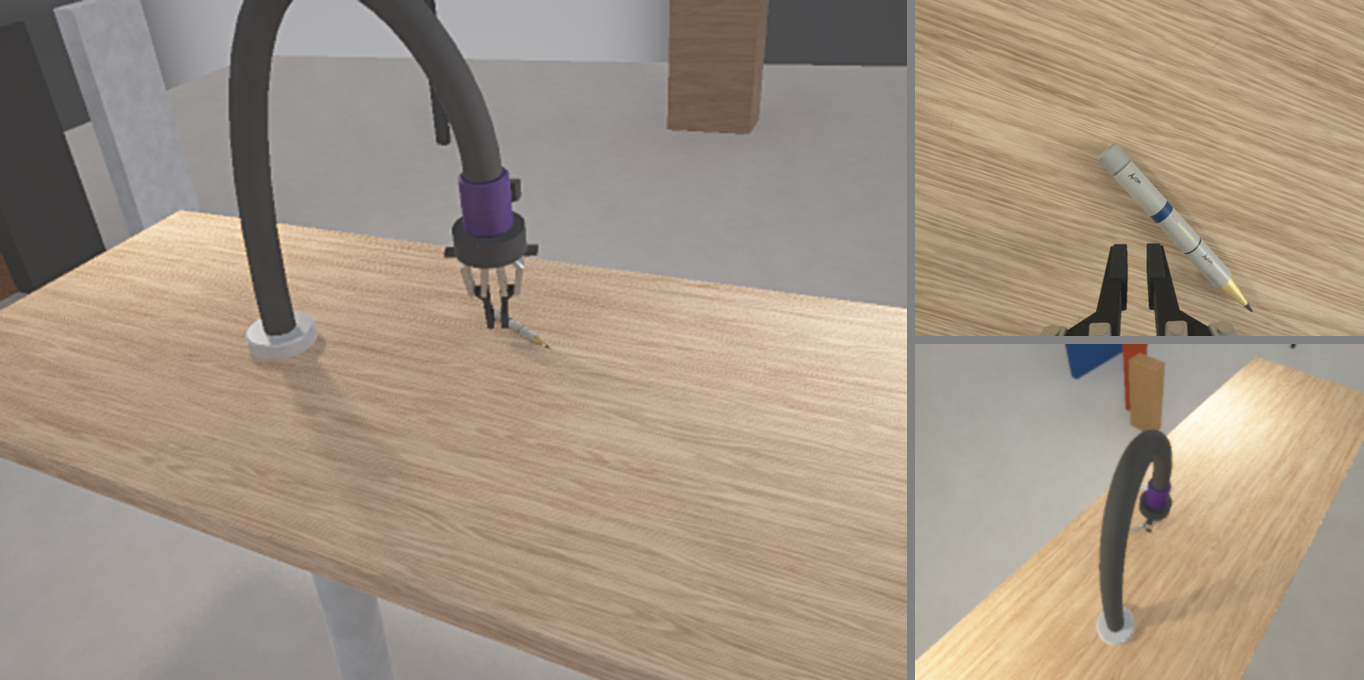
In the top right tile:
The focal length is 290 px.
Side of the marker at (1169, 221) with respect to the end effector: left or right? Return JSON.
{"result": "right"}
